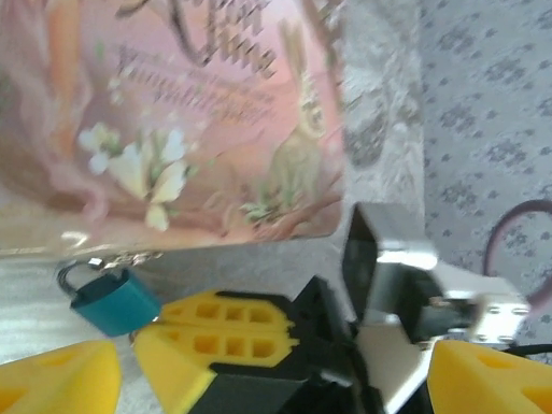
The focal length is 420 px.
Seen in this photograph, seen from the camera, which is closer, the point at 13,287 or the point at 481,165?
the point at 13,287

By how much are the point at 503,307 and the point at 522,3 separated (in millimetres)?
591

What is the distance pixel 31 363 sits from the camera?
76mm

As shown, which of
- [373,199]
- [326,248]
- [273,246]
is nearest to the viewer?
[273,246]

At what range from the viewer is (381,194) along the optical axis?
1.578ft

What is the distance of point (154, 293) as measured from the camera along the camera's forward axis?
0.23 metres

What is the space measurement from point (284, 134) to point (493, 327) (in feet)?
0.36

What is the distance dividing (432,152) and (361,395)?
1.819ft

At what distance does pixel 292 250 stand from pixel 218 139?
0.20 metres

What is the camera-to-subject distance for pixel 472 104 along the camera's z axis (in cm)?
62.5

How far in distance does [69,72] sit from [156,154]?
0.109ft

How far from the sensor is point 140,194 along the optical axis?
12.4 cm

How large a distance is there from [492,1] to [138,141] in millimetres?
652

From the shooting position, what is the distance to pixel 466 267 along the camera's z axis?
0.65m

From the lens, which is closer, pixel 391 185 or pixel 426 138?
pixel 391 185

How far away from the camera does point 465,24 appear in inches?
24.51

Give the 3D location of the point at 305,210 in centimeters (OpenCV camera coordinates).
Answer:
(1.3, 0.1, 19.6)

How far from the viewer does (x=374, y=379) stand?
0.18 meters

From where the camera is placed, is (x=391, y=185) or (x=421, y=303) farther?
(x=391, y=185)

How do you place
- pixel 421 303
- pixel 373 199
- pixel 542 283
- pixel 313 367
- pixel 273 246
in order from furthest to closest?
pixel 542 283, pixel 373 199, pixel 273 246, pixel 313 367, pixel 421 303

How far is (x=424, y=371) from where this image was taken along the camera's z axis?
16.9cm

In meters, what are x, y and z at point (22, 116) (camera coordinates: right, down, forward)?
(-0.060, -0.021, 0.097)

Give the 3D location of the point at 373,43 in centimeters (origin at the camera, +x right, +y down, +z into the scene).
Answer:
(10.8, -18.0, 46.5)
